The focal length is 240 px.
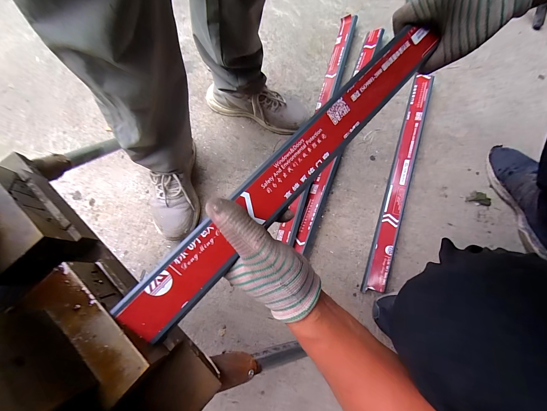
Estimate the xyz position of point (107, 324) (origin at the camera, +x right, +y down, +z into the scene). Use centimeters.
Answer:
(-12.7, 9.1, 18.7)

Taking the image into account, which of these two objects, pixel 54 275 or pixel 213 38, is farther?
pixel 213 38

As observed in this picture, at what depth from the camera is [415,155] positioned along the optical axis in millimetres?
620

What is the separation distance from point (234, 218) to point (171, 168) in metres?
0.366

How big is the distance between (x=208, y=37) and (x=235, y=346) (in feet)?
1.977

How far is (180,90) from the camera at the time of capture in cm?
41.2

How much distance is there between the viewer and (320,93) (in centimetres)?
67.6

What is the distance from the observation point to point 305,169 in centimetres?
24.1

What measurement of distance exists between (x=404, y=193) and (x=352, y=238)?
0.162 m

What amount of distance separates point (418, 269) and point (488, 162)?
335mm

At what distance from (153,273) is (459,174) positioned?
0.713m

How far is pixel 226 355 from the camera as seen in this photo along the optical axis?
0.268m

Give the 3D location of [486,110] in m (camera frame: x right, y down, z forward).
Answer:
(0.572, -0.256, 0.659)

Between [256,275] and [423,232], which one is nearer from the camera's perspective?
[256,275]

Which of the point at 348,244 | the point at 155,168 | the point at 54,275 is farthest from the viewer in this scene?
the point at 348,244

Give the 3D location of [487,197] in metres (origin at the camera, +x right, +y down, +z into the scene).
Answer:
(0.517, -0.019, 0.592)

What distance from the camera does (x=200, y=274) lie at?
0.212m

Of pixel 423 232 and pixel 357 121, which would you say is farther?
pixel 423 232

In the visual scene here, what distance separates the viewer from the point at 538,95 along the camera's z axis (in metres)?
0.654

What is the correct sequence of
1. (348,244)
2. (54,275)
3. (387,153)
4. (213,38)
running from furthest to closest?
(387,153)
(348,244)
(213,38)
(54,275)

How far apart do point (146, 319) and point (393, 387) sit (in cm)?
22.7

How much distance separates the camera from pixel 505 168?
0.579 meters

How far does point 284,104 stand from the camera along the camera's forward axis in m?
0.600
